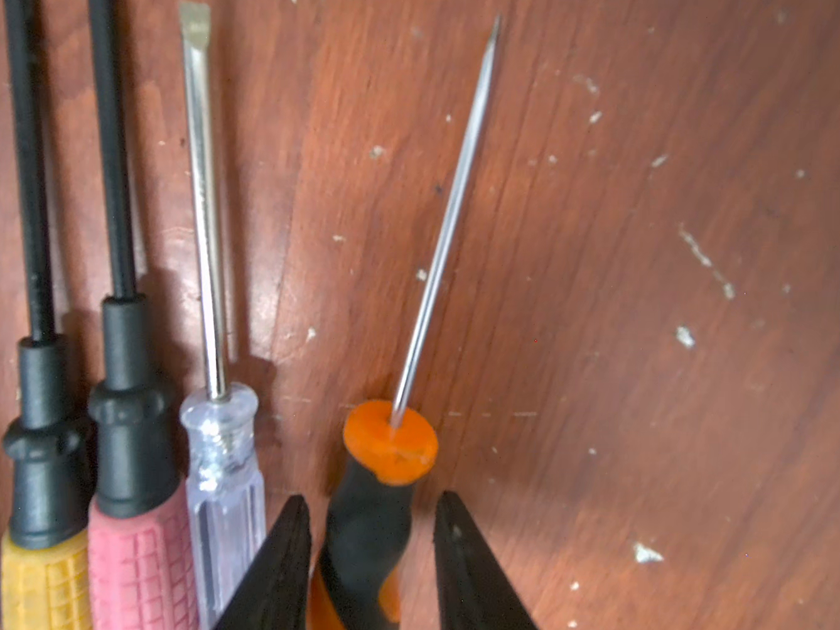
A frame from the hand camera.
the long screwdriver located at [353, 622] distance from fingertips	19 mm
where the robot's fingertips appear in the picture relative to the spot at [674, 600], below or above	above
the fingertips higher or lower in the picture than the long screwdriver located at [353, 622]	higher
